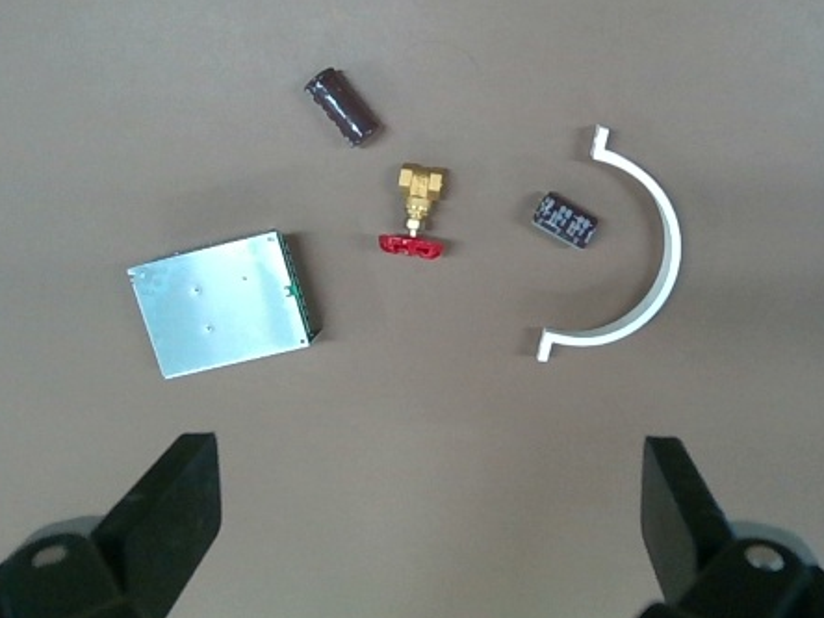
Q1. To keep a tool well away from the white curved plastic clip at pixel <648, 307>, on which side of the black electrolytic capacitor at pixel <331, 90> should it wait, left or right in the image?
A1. left

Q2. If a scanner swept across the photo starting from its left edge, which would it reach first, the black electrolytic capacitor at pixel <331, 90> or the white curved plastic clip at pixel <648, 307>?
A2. the black electrolytic capacitor

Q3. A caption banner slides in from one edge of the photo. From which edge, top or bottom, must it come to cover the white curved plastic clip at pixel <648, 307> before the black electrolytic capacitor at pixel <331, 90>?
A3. bottom

